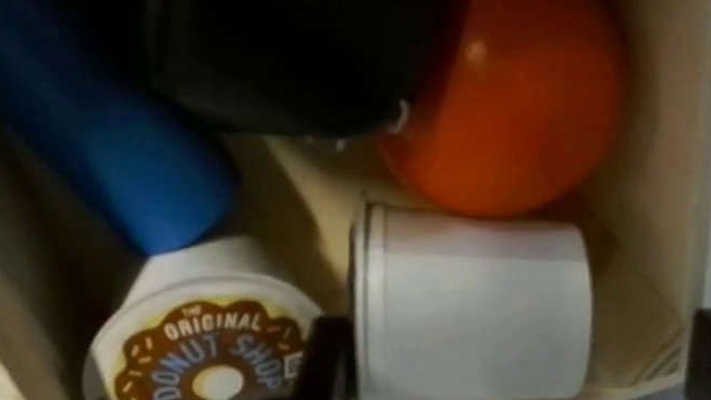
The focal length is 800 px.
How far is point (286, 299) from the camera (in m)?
0.160
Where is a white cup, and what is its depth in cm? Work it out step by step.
Position in the image: (472, 288)
Endpoints: (353, 311), (590, 296)
Apparent span = √((590 − 353)² + (311 − 296)²) = 237 px
Real span ≈ 4.7 cm
Depth = focal length × real span ÷ apparent span = 800 × 4.7 ÷ 237 = 15.9 cm
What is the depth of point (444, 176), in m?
0.160
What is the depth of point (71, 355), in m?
0.156
